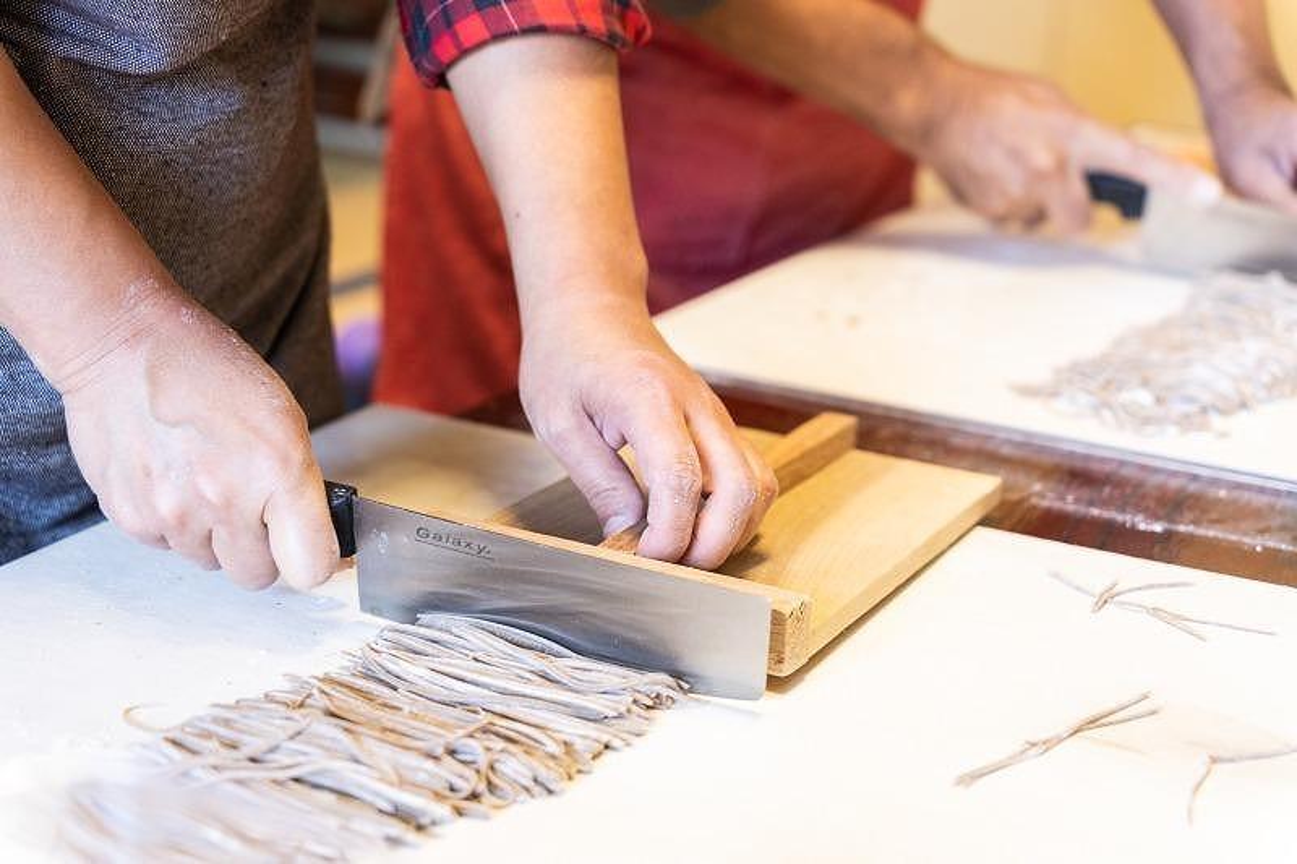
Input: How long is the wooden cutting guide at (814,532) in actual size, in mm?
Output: The true length of the wooden cutting guide at (814,532), not its pixel size, is 283 millimeters.
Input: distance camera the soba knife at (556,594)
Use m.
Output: The estimated depth of the soba knife at (556,594) from the camera is 1.185 meters.
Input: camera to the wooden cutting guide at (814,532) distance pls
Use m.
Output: The estimated depth of the wooden cutting guide at (814,532) from the camera is 1.312 meters.
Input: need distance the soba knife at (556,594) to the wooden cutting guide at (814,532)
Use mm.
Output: The distance separating the soba knife at (556,594) and the wooden cutting guide at (814,532) is roughly 189 millimeters.
